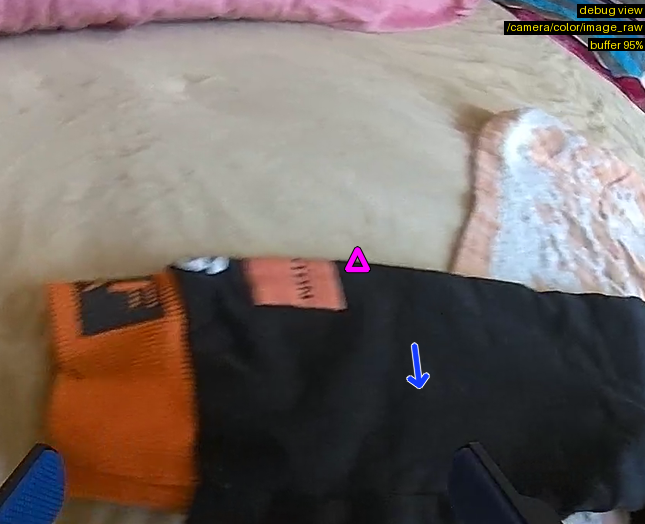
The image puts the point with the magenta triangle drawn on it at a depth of two hundred forty-one millimetres.
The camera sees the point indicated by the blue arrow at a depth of one hundred eighty-nine millimetres.
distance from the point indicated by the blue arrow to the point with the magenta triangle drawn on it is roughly seventy-six millimetres
